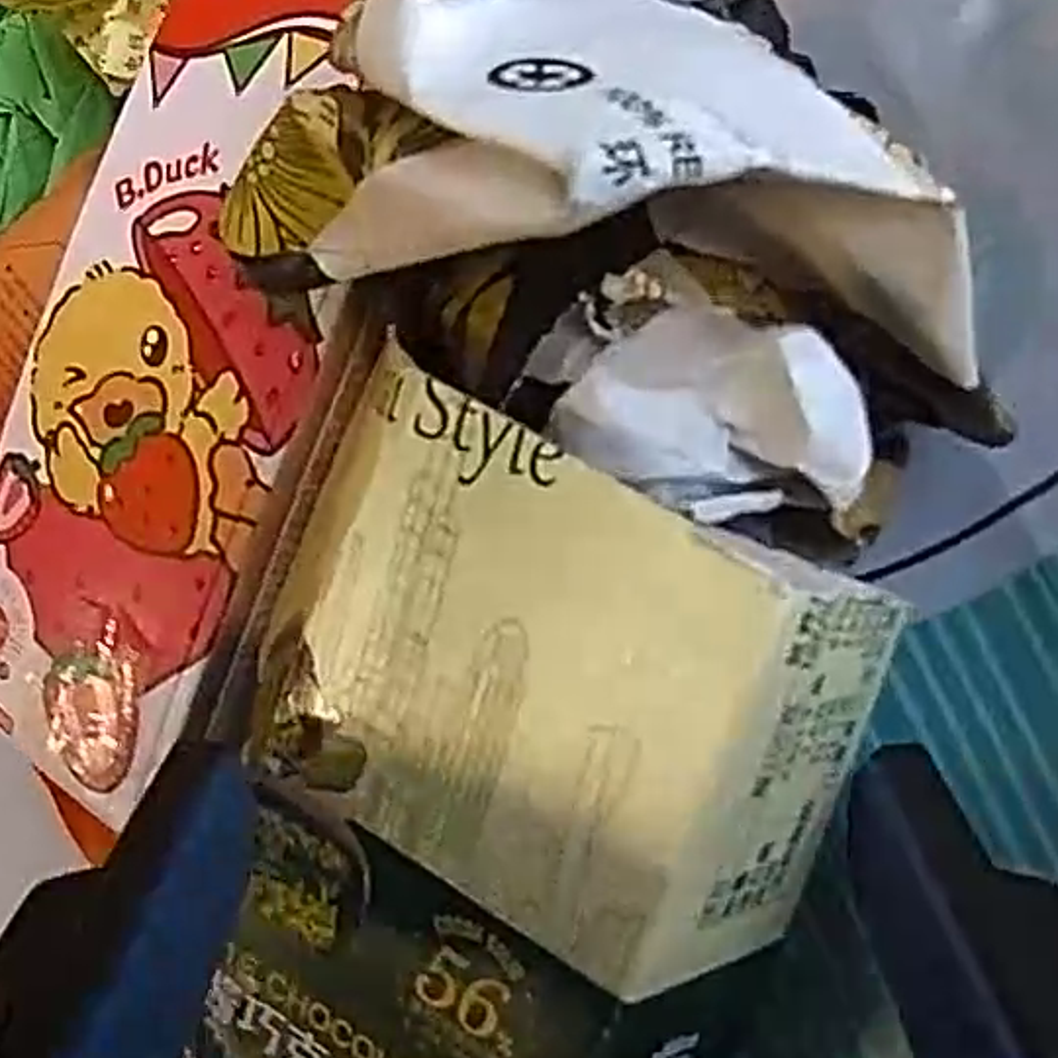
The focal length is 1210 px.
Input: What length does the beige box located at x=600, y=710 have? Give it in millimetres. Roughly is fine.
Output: My estimate is 60 mm.
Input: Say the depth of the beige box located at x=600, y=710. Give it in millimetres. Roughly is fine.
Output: Roughly 103 mm.
